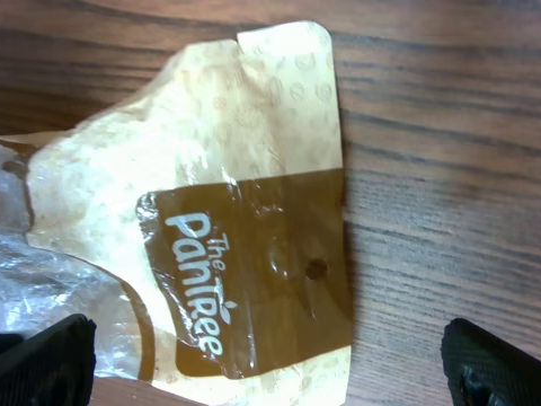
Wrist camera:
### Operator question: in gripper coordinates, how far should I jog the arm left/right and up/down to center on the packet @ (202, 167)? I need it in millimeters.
It's 22 mm left and 35 mm up in the gripper's frame.

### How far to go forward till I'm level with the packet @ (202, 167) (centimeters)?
The packet @ (202, 167): 3.0 cm.

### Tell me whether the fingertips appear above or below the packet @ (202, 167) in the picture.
In the picture, the fingertips are below the packet @ (202, 167).

